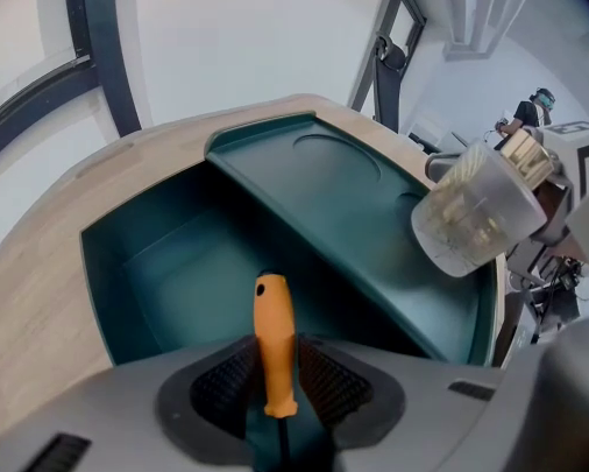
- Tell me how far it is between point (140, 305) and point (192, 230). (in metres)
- 0.079 metres
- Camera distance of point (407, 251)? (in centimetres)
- 10.2 centimetres
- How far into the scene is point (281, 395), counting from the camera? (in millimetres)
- 85 millimetres
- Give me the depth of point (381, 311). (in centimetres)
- 7.9 centimetres
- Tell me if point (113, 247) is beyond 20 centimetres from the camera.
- No
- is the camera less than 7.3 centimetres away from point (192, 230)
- No
